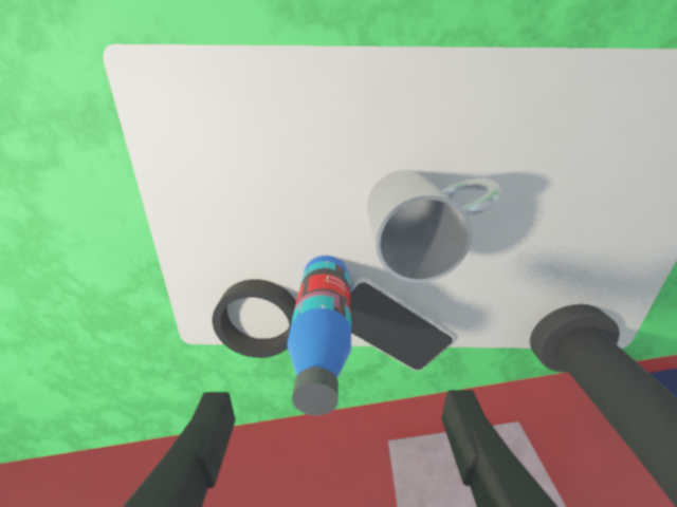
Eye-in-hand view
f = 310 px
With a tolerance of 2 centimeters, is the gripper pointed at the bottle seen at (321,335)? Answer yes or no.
No.
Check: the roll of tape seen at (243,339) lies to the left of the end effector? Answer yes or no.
Yes.
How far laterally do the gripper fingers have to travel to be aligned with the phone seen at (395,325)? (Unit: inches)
right 3
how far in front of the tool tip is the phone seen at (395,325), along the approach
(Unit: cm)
20
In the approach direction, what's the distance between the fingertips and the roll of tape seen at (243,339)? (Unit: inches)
8
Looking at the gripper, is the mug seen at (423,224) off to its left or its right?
right
